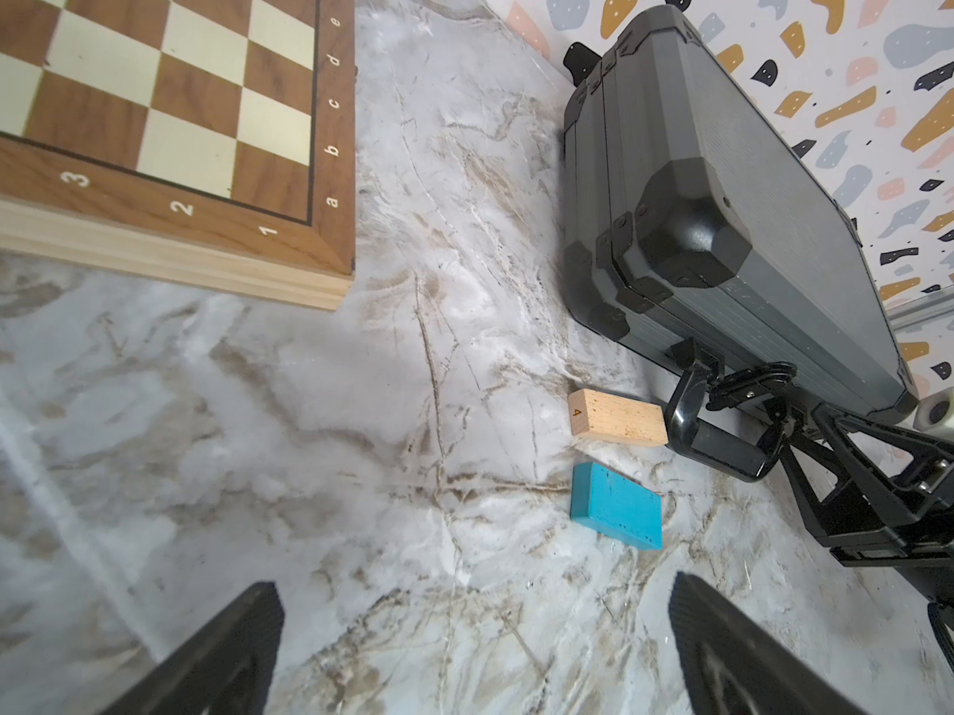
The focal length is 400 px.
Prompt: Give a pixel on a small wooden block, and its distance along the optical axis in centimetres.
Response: (616, 417), 25 centimeters

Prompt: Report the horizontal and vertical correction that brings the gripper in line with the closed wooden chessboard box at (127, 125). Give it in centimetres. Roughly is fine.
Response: Needs 11 centimeters to the left and 10 centimeters up to point at the closed wooden chessboard box at (127, 125).

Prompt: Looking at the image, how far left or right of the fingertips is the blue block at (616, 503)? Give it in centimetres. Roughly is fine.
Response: It's 8 centimeters to the right.

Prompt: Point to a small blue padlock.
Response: I'd need a view that shows the small blue padlock, and this one doesn't.

